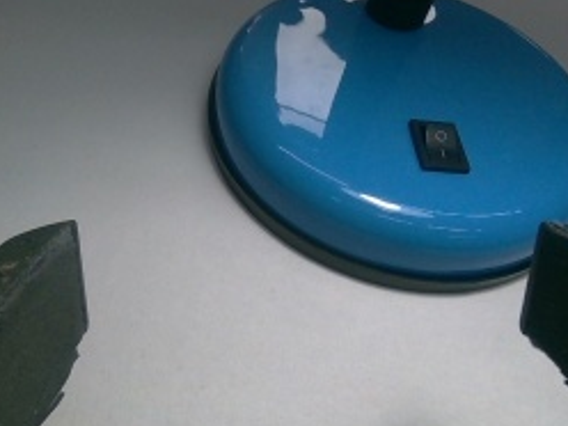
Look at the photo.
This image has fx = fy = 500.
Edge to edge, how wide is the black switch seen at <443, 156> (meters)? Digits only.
0.015
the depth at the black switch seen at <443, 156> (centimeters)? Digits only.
15.0
